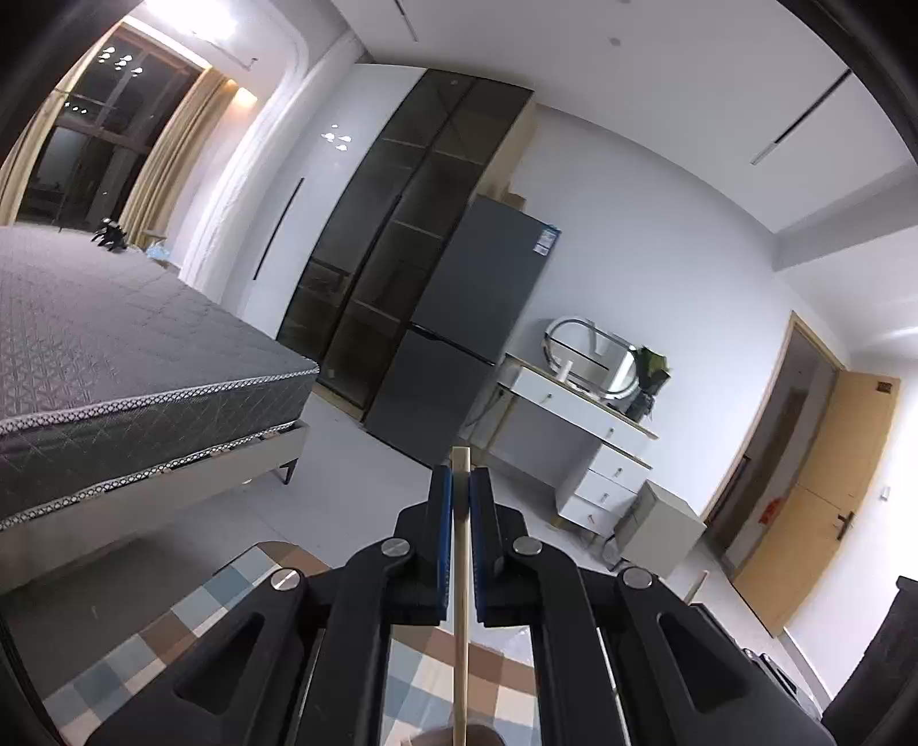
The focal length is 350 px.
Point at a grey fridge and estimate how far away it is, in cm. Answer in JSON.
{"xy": [476, 294], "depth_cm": 167.2}
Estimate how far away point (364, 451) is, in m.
1.682
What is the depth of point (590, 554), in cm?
170.8
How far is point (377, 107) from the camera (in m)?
1.760
